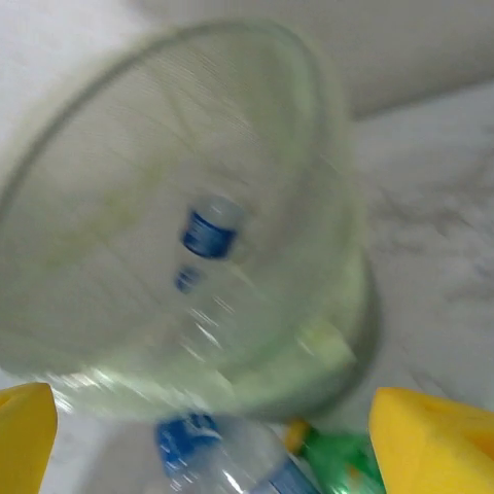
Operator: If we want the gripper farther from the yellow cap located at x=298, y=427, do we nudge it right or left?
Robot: left
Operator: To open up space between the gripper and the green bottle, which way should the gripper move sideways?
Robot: left
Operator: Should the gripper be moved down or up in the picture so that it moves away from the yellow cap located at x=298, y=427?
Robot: up
